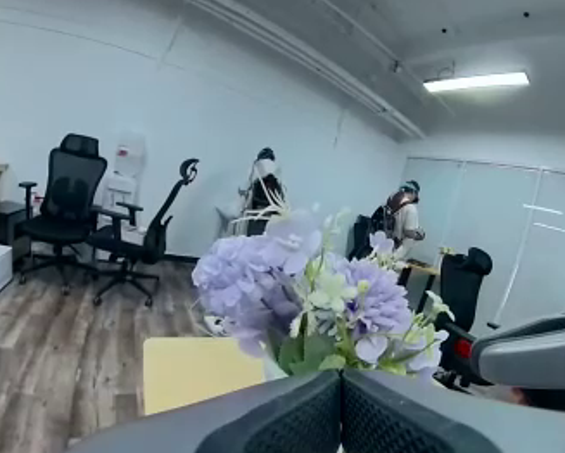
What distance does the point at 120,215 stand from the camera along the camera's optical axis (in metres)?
1.97

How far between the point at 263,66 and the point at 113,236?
2.97 metres

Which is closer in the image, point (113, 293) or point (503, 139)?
point (113, 293)

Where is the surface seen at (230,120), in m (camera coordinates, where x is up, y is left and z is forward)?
(1.443, 0.735, 3.524)

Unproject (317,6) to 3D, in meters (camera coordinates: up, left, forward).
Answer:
(3.134, -0.335, 3.122)

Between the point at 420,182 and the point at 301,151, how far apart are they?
2301 mm

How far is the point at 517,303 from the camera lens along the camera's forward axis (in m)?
2.59

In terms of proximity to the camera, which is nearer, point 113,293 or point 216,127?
point 113,293

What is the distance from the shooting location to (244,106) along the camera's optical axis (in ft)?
11.68

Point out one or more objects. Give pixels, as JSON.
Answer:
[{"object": "purple flowers", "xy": [304, 296]}]

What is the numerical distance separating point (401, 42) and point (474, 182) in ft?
8.77

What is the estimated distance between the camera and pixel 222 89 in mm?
3377

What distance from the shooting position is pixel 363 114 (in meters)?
4.53

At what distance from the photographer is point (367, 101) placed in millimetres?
3910

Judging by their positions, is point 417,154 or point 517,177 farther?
point 417,154

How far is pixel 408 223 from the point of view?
2.58m

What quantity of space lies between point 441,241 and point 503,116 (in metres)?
2.41

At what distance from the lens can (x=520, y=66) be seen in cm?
253.2
